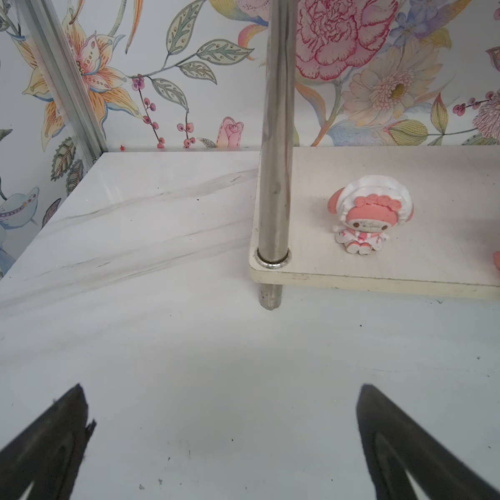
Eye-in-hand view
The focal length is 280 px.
From the wrist camera's view, which side of the whitish round-headed figurine at (369,213) faces toward the gripper: left or right? -> left
If you guide a person facing the camera toward the whitish round-headed figurine at (369,213) by clock directions, with 12 straight ahead, is it closer to 3 o'clock or 9 o'clock? -> 9 o'clock
